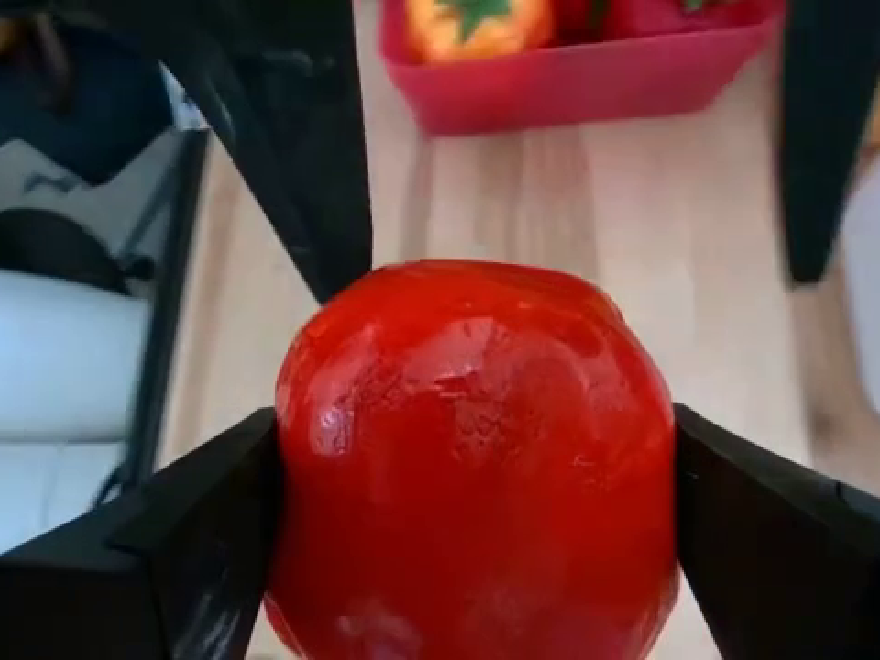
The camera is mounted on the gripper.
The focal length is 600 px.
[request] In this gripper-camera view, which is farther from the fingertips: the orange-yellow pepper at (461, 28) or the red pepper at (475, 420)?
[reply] orange-yellow pepper
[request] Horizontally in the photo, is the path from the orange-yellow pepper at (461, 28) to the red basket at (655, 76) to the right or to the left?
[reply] right
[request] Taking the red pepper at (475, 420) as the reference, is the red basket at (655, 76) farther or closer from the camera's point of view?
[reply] farther
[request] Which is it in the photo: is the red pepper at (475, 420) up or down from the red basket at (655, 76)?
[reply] down
